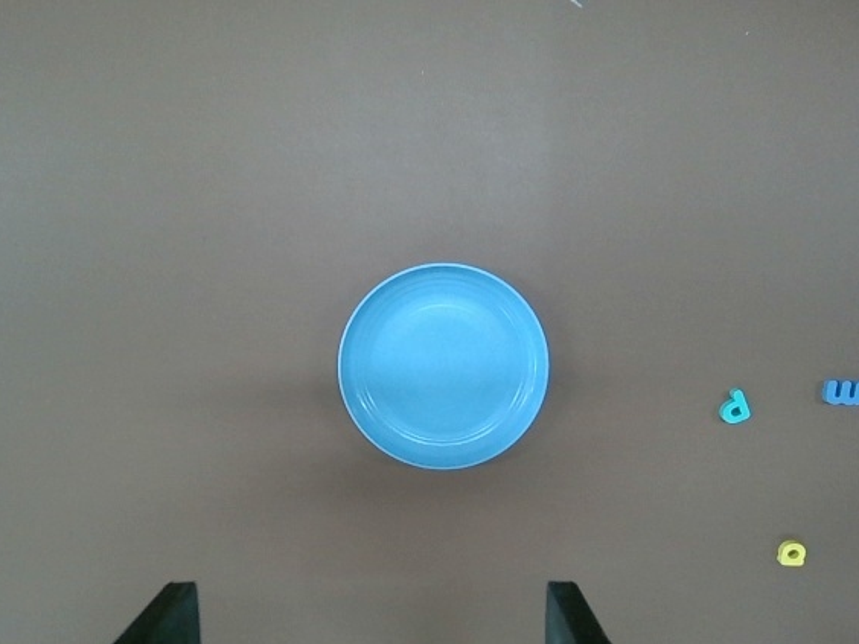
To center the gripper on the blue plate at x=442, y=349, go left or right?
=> Easy: right.
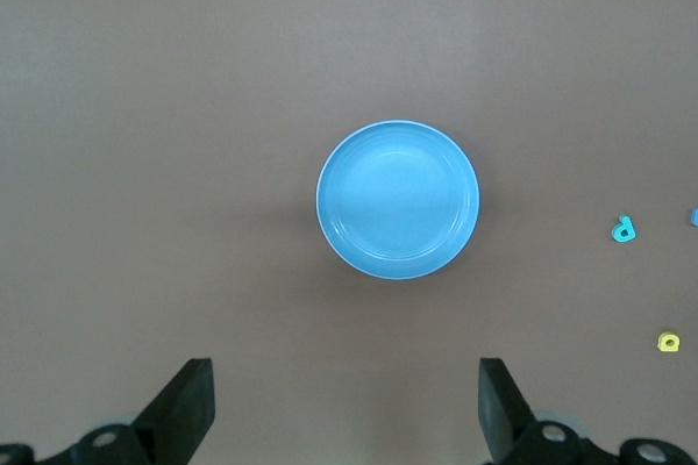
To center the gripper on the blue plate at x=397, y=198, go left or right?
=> Easy: right.
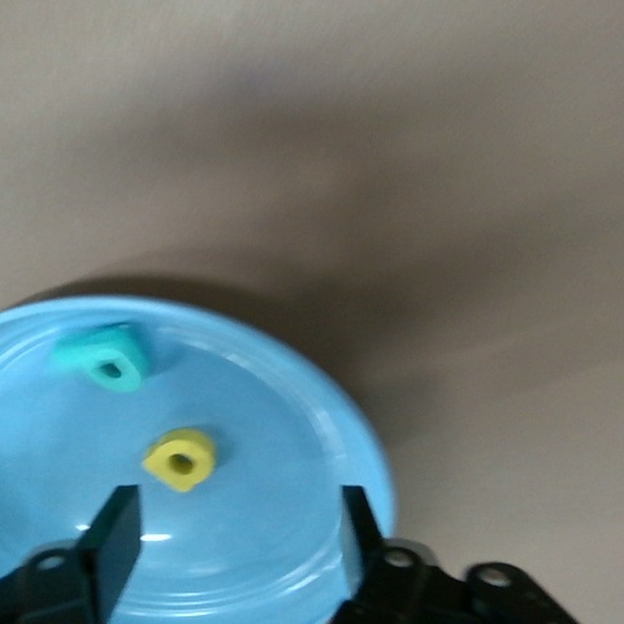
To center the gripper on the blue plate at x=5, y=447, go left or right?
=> Easy: left.
